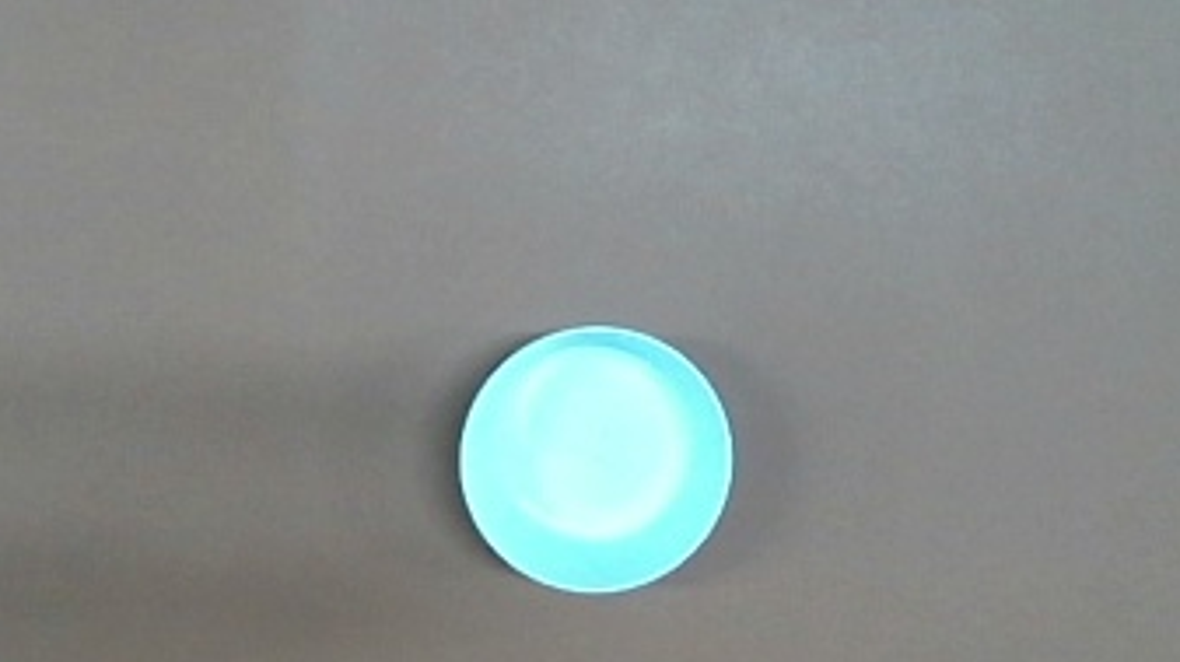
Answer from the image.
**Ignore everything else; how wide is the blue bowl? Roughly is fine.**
About 125 millimeters

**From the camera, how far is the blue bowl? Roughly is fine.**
About 629 millimeters

